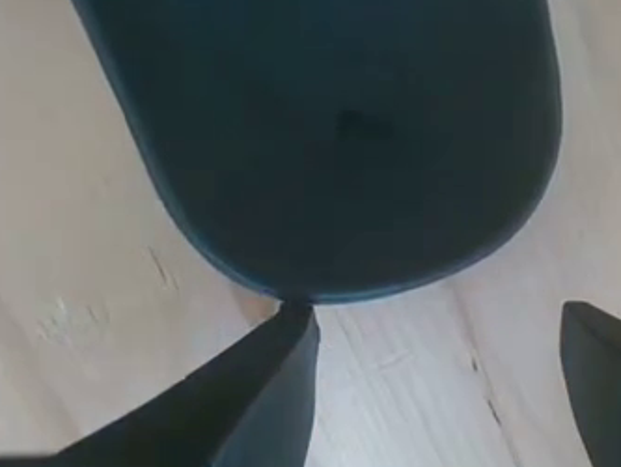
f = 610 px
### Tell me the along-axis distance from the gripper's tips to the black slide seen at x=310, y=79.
Approx. 3.0 centimetres

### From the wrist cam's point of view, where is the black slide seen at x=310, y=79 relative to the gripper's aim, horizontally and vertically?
Left by 2.8 centimetres and up by 4.3 centimetres

